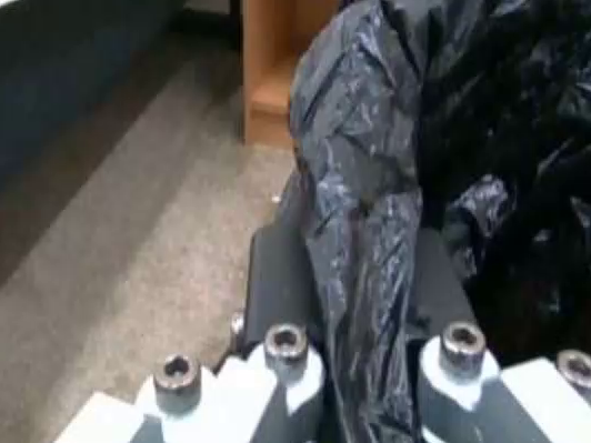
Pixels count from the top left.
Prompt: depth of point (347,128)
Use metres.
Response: 0.110

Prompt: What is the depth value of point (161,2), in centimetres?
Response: 82.6

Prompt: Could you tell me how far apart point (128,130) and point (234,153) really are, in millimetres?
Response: 219

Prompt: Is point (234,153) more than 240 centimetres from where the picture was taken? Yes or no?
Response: no

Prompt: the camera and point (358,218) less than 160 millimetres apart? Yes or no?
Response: yes

